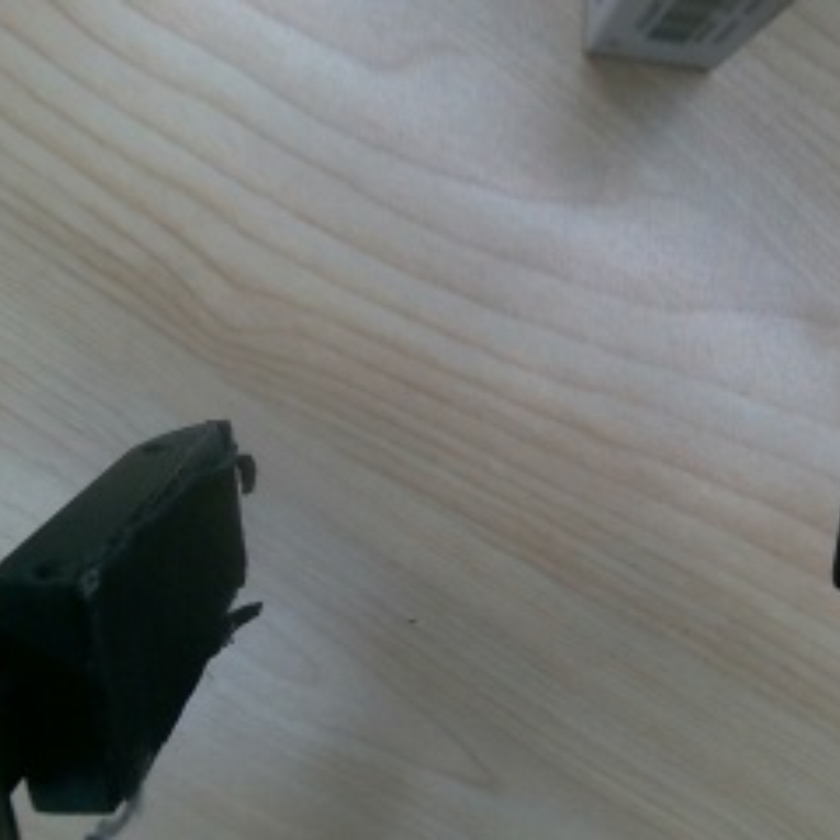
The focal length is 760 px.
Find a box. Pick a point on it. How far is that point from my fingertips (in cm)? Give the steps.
Where the fingertips would meet: pixel (538, 463), depth ≈ 11.2 cm
Box: pixel (705, 40), depth ≈ 14.6 cm
Ahead = object depth - fingertip depth = 14.6 - 11.2 = 3.4 cm
Right of the fingertips ≈ 3.5 cm
Down from the fingertips ≈ -8.0 cm
Distance = √(ahead² + right² + down²) = √(3.4² + 3.5² + (-8.0)²) = 9.4 cm
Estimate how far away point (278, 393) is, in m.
0.164
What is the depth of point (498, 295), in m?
0.163
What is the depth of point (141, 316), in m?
0.161
